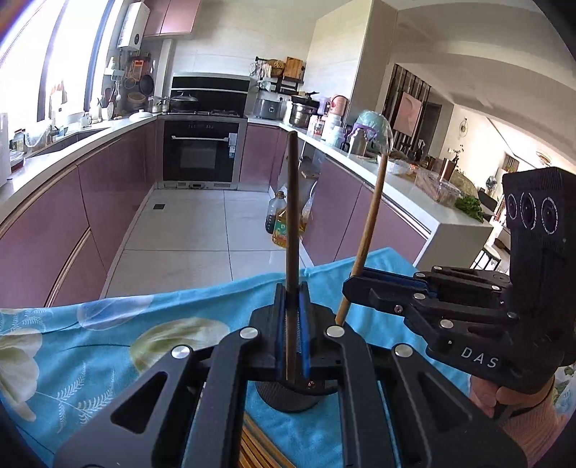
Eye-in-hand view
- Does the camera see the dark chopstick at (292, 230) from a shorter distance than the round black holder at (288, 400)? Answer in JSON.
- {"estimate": true}
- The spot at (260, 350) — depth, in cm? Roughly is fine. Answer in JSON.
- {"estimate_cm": 8}
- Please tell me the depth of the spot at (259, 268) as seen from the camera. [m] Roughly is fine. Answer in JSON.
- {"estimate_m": 1.45}
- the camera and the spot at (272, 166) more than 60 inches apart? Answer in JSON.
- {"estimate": true}
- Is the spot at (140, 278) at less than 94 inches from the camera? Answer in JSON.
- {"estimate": true}
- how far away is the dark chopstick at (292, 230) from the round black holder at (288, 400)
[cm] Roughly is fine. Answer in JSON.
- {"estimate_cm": 18}
